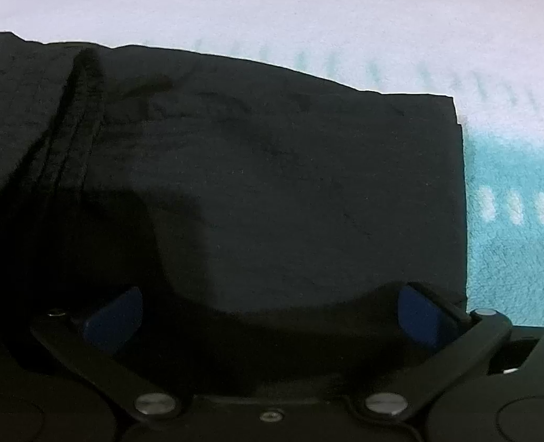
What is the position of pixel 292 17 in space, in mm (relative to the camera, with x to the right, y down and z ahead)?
(12, -122, 214)

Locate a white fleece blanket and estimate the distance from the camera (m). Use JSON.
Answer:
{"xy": [321, 10], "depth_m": 0.217}

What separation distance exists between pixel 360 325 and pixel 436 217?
0.052 metres

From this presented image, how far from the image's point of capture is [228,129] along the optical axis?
159 mm

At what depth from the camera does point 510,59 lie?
0.204m

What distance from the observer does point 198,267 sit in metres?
0.136

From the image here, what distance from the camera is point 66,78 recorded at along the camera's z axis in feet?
0.557

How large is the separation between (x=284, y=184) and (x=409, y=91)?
95 mm

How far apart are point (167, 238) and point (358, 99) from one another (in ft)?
0.323

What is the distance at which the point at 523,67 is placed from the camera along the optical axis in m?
0.202

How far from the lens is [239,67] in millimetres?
170

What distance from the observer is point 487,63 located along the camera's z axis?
0.201 meters

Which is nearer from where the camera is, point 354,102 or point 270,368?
point 270,368

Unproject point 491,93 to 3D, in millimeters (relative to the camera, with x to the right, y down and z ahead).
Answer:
(125, -72, 191)

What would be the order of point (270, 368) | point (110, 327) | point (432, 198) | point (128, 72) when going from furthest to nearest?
1. point (128, 72)
2. point (432, 198)
3. point (270, 368)
4. point (110, 327)

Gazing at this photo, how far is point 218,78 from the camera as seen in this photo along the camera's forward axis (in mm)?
168

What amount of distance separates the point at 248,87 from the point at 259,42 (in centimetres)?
5.6

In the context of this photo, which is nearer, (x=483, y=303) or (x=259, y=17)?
(x=483, y=303)
